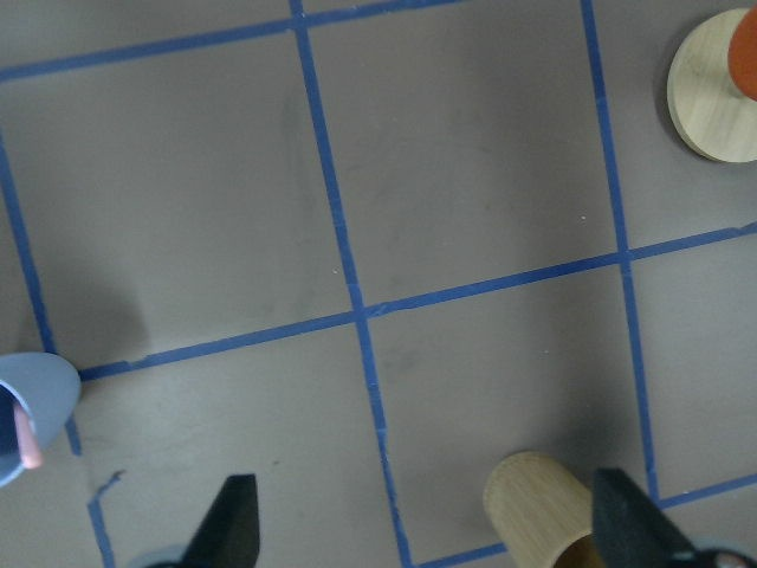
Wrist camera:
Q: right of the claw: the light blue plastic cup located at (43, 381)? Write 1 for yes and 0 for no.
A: 0
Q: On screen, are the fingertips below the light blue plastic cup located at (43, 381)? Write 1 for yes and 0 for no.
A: 1.
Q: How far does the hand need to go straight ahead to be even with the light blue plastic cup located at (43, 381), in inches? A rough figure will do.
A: Around 8 in to go.
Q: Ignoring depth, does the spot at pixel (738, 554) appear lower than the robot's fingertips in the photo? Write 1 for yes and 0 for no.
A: 1.
